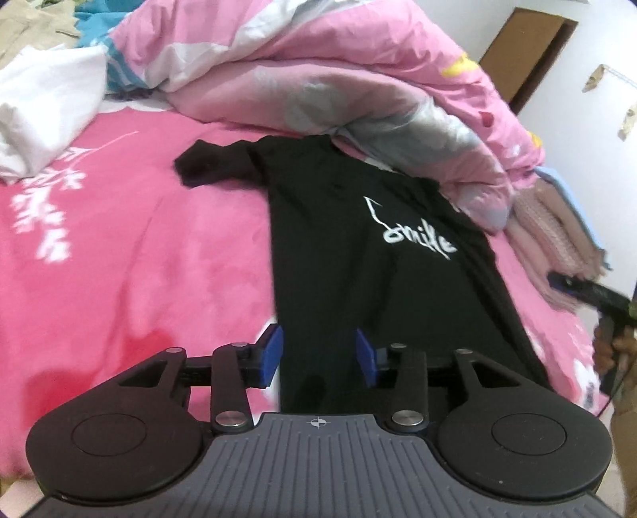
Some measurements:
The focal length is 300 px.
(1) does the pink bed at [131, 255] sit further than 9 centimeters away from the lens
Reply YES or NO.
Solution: YES
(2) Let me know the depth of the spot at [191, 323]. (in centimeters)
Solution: Estimated at 17.3 centimeters.
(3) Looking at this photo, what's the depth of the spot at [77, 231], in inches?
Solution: Maybe 6.6 inches.
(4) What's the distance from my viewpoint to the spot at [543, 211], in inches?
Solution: Maybe 22.4 inches.
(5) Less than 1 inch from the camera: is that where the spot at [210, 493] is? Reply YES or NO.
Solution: NO
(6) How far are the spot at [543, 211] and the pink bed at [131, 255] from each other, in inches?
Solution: Roughly 31.1 inches.
